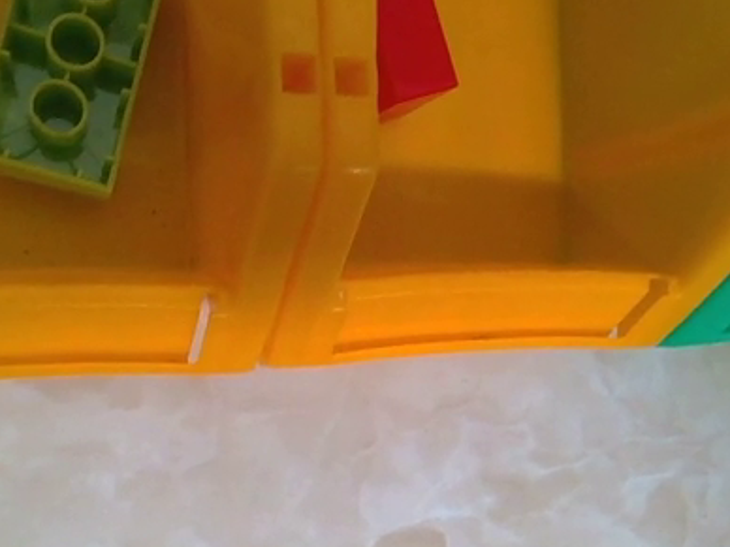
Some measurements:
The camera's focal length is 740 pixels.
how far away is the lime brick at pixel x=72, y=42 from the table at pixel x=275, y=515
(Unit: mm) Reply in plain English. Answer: That's roughly 136 millimeters.
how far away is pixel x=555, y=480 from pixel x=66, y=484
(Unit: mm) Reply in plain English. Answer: That's roughly 155 millimeters.
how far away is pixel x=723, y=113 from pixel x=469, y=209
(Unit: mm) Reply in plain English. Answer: That's roughly 72 millimeters.
